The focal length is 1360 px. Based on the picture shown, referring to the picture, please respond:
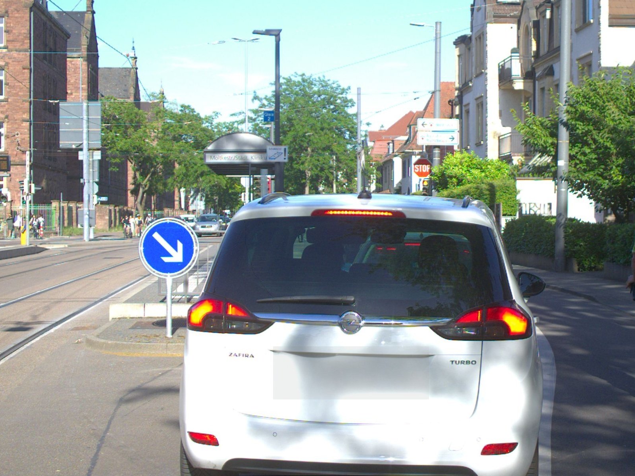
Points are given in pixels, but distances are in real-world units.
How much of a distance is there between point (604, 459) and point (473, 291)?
3.08 meters

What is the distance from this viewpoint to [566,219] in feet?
121

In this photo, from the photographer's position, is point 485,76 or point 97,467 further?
point 485,76

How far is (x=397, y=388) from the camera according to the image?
6.23m

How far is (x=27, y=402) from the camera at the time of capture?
36.2 ft

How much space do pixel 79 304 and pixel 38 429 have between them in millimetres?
13457

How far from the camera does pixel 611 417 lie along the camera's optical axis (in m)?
10.8

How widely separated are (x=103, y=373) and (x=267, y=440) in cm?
700

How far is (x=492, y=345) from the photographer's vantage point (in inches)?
245

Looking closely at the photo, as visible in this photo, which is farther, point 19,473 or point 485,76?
point 485,76

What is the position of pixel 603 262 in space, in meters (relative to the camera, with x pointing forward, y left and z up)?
(34.03, -7.16, -0.61)

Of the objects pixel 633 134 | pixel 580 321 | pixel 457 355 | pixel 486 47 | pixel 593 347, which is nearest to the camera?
pixel 457 355

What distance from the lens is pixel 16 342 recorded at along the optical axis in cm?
1616

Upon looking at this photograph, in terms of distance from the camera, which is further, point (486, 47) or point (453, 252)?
point (486, 47)

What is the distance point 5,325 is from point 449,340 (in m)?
13.3

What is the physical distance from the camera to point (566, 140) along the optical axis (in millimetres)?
34647

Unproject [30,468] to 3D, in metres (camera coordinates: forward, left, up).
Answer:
(8.16, 1.71, -1.37)

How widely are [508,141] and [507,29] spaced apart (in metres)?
5.42

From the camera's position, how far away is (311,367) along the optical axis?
6.38 metres

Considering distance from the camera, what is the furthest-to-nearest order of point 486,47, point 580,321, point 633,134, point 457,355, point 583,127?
1. point 486,47
2. point 583,127
3. point 633,134
4. point 580,321
5. point 457,355

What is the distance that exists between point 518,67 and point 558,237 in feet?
96.6

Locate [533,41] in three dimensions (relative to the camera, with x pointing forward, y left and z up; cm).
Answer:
(6634, -1056, 953)

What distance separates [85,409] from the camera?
416 inches
